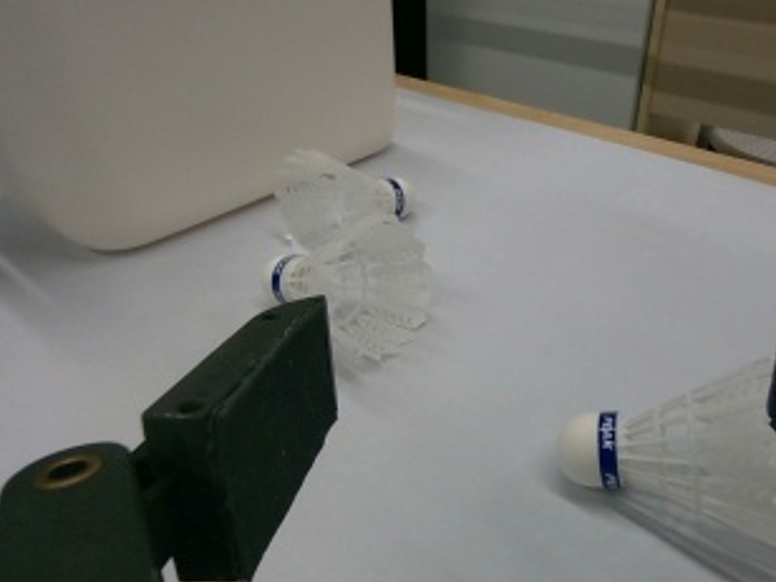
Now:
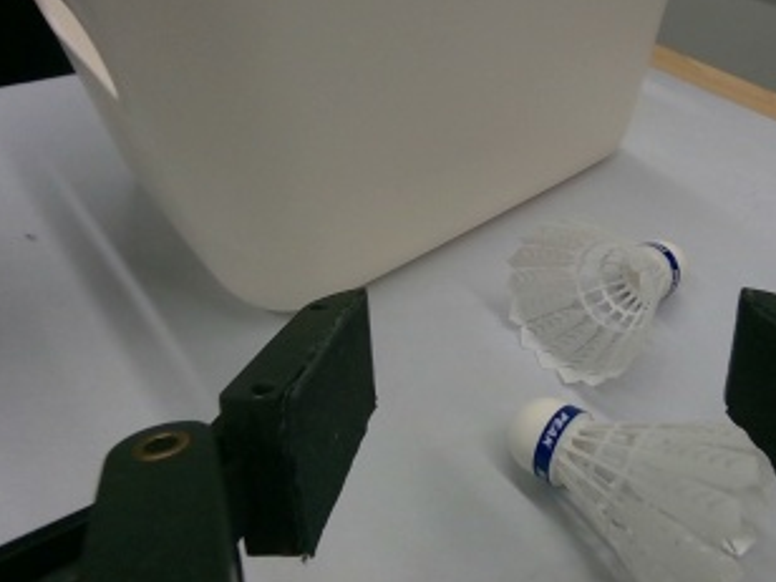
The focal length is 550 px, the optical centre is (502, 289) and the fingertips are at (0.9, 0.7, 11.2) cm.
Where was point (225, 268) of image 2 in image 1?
[61, 216]
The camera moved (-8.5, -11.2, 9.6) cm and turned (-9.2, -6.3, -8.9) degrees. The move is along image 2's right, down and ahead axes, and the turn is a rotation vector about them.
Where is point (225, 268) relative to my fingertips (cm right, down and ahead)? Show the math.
Match in image 1: (61, 216)
Lens distortion: small
With the camera's turn undone = (61, 216) rotated by (9.2, 6.3, 8.9) degrees = (159, 71)
Disparity in y = 71 − 268 = -197 px
Pixels from centre = 71 − 289 = -218 px
Depth = (focal length × move down − pixels from centre × move ahead) ÷ disparity = (550 × (-11.2) − (-218) × 9.6) ÷ (-197) = (-6160 − (-2092.8)) ÷ (-197) = -4067.2 ÷ (-197) = 20.6 cm
Right of the camera = (x − centre x) × depth ÷ focal length = (225 − 502) × 20.6 ÷ 550 = -10.4 cm
Down from the camera = (y − centre y) × depth ÷ focal length = (268 − 289) × 20.6 ÷ 550 = -0.8 cm
From the fingertips = (right, down, depth) − fingertips = (-10.4, -0.8, 20.6) − (0.9, 0.7, 11.2) = (-11.3, -1.5, 9.4) cm
Is that point where the fingertips would close? no
